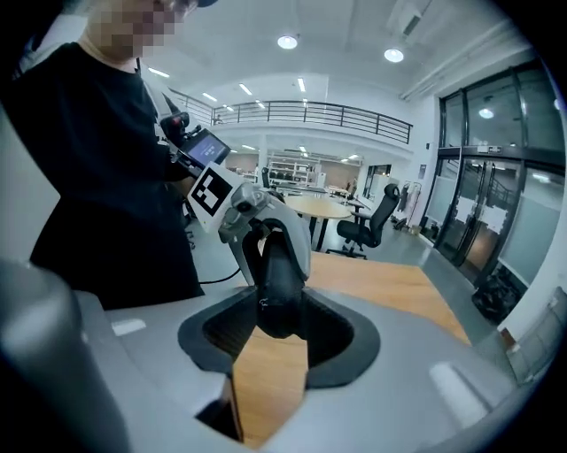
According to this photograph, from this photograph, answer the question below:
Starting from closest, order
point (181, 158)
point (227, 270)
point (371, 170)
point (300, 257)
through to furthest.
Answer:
1. point (300, 257)
2. point (181, 158)
3. point (227, 270)
4. point (371, 170)

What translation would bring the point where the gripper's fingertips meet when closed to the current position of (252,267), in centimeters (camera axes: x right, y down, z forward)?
(-3.3, 0.8, 6.4)

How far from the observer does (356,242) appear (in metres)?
1.533

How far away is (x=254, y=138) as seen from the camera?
4.171 meters

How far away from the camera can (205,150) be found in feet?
0.856

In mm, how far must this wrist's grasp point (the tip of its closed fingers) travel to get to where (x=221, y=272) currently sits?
1754

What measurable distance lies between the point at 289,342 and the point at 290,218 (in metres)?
0.359

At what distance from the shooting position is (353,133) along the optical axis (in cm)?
317.3

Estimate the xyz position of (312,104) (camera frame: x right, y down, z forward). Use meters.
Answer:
(0.924, -3.585, 3.246)

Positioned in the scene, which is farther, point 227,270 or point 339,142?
point 339,142

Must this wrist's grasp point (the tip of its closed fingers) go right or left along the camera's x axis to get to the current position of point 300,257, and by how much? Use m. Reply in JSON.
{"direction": "right", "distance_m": 0.028}

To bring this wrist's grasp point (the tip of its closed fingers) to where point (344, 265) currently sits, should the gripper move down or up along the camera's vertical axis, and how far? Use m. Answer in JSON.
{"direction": "down", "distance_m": 0.174}

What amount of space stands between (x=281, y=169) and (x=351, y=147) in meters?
2.426

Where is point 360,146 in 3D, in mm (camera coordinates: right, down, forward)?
(2351, -2284, 3371)

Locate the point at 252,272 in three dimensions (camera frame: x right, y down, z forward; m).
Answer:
(-0.039, 0.067, 0.168)

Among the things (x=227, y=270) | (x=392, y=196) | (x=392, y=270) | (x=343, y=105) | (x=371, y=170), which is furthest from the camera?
(x=371, y=170)

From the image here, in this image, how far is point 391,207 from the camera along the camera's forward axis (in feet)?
4.026

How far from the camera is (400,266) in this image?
62.6 centimetres

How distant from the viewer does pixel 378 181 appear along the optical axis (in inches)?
161.26

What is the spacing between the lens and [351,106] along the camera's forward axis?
292.3 centimetres

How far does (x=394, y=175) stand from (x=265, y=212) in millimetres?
5239

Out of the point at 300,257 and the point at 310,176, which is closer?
the point at 300,257

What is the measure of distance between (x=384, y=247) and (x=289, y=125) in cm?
409.7

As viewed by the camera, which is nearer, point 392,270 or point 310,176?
point 392,270

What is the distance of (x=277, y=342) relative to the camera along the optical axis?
11.30 inches

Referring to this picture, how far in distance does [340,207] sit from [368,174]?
4132 mm

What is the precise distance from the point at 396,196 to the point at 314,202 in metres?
1.053
